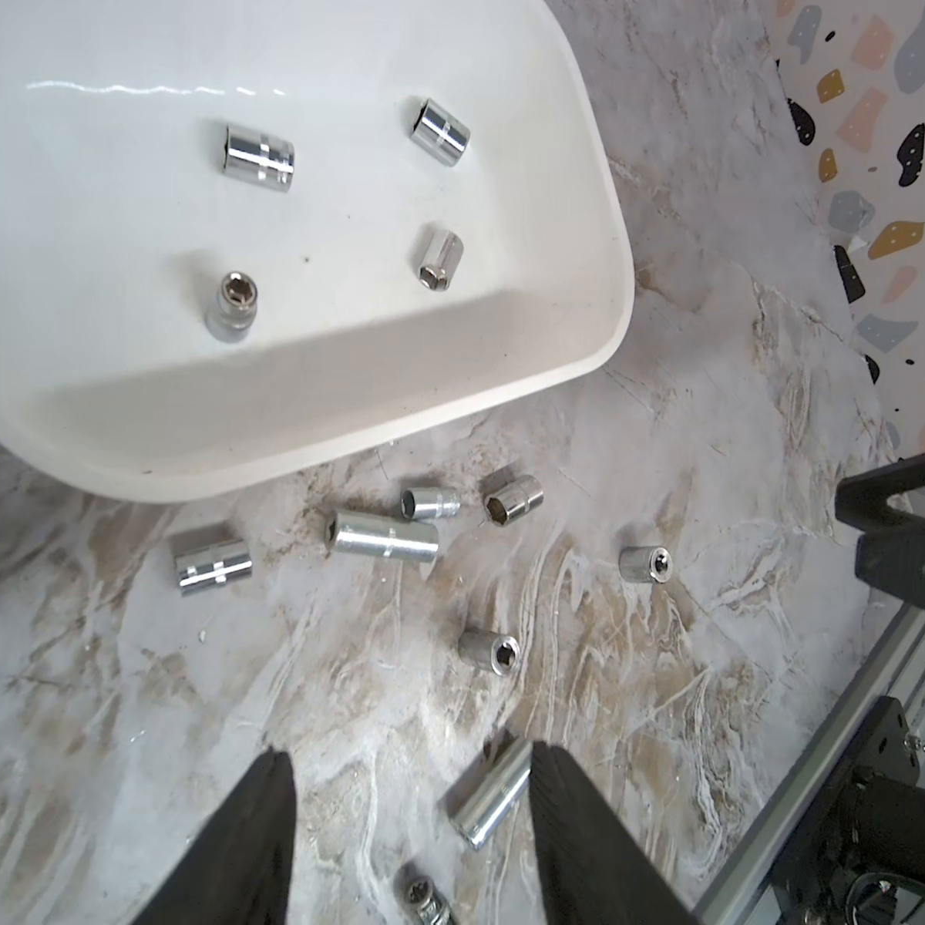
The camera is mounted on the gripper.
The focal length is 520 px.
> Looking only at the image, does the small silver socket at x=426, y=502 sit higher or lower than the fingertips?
higher
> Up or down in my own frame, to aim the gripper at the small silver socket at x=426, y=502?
down
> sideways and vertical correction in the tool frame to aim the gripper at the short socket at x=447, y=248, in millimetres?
right by 15 mm / up by 69 mm
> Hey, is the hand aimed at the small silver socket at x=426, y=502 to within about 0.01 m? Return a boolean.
false
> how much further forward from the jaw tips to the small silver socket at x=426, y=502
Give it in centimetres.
around 13.8 cm
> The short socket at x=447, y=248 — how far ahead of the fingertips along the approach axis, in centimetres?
around 20.1 cm
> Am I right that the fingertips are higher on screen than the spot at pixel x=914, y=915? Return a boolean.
true
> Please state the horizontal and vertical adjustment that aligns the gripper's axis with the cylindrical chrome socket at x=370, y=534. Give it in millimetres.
left by 19 mm / down by 27 mm
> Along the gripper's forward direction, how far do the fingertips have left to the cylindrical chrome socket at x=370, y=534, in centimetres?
around 11.9 cm
